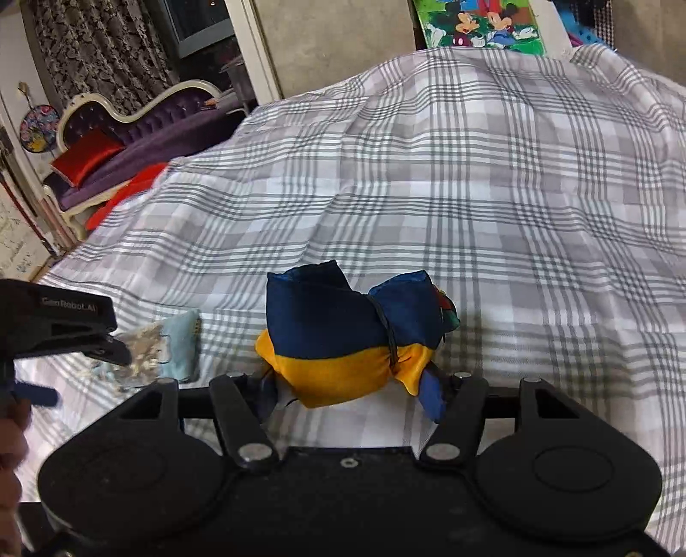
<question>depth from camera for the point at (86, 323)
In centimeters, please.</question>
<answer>I'd say 12.7 centimeters.</answer>
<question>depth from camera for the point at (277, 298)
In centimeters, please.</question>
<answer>I'd say 10.6 centimeters.</answer>
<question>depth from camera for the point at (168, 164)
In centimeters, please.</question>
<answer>I'd say 92.0 centimeters.</answer>
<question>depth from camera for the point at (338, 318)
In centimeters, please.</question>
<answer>I'd say 10.9 centimeters.</answer>
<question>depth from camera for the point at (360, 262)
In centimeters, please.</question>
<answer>I'd say 27.8 centimeters.</answer>
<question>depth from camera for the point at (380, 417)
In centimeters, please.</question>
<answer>I'd say 18.0 centimeters.</answer>
